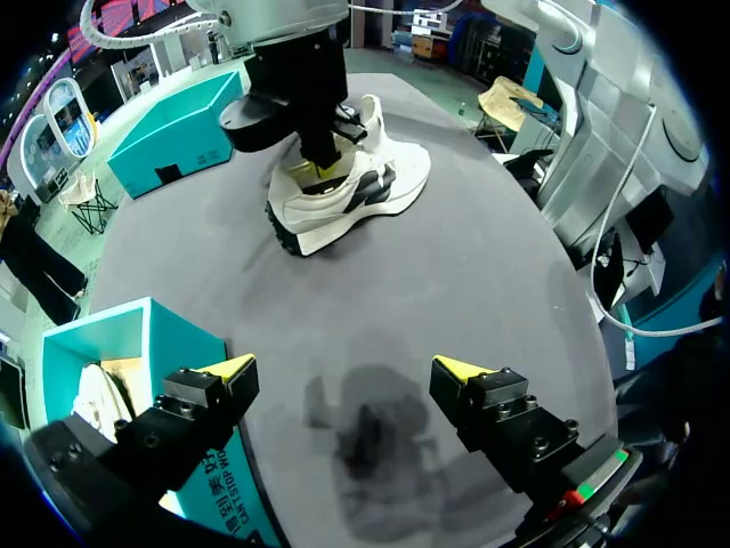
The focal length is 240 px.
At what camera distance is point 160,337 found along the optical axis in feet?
0.454

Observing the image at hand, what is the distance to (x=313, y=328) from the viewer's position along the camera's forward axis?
0.912 feet

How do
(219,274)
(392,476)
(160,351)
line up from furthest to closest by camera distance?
(219,274)
(392,476)
(160,351)

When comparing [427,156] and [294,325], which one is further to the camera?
[427,156]

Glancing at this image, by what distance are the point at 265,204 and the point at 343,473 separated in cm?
39.9

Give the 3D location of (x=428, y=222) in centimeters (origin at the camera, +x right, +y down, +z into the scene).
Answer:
(11.2, -8.0, 36.0)

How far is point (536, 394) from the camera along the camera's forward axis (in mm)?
234

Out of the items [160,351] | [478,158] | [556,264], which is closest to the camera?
[160,351]

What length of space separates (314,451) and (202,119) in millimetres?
563

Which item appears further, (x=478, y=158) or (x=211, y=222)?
(x=478, y=158)

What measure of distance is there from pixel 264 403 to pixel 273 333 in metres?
0.086

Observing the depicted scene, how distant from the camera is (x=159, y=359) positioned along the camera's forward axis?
5.05 inches

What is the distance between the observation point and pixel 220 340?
251mm

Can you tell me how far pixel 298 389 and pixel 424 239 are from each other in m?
0.265

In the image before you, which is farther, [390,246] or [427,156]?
[427,156]

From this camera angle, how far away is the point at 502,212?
0.383 meters

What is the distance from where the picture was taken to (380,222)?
0.356m

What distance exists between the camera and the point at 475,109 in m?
2.217

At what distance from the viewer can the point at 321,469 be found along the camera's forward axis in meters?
0.198

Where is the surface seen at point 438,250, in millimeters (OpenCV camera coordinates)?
(119, -33, 336)

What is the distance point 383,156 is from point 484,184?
9.90 inches

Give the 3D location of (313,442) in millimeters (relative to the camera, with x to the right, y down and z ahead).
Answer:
(-48, 185, 214)

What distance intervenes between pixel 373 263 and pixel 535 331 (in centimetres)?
26.5
